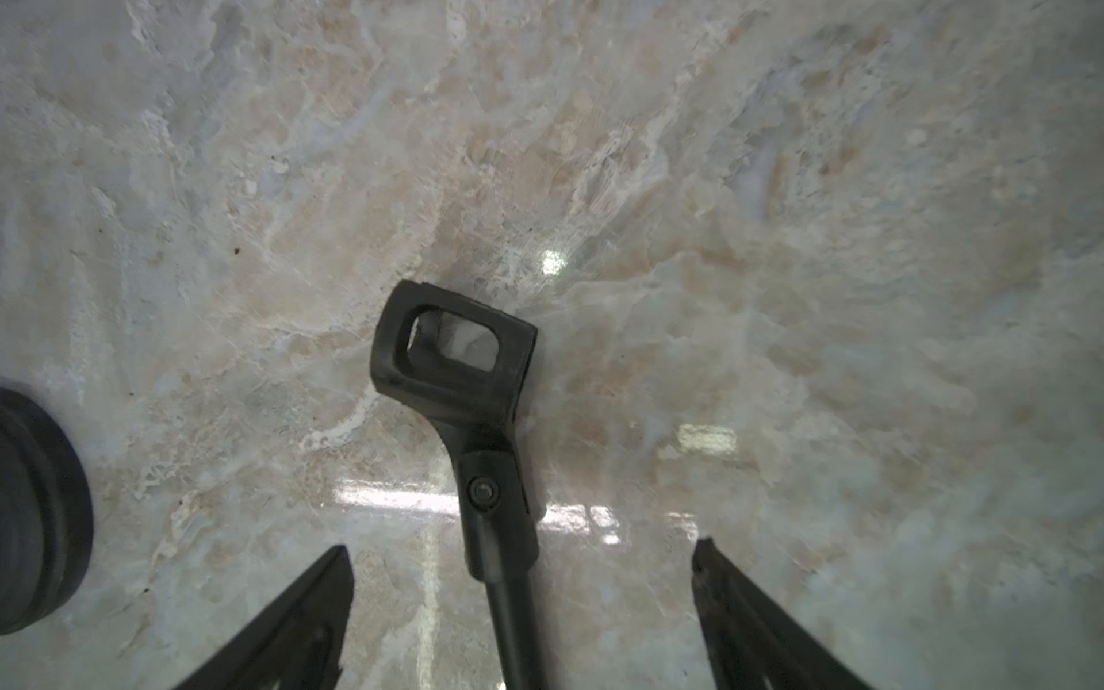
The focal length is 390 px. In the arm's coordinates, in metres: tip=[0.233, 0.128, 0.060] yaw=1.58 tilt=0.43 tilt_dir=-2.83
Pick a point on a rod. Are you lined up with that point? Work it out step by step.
Rod: at (501, 495)
Spot straight below the gripper: (550, 477)
Gap right in the picture ≈ -0.014 m
Gap up in the picture ≈ 0.003 m
Picture right, in the arm's axes = (cos(yaw), sin(yaw)) = (cos(1.58), sin(1.58)) = (-0.009, 1.000)
Picture up, in the arm's axes = (-sin(yaw), cos(yaw)) = (-1.000, -0.009)
Move = gap right · picture right + gap up · picture up = -0.014 · (-0.009, 1.000) + 0.003 · (-1.000, -0.009) = (-0.003, -0.014) m
Target = tip + move = (0.233, 0.128) + (-0.003, -0.014) = (0.230, 0.114) m
Distance to move = √((-0.003)² + (-0.014)²) = 0.014 m
Lined up (within 0.02 m)? 0.014 < 0.02, so yes
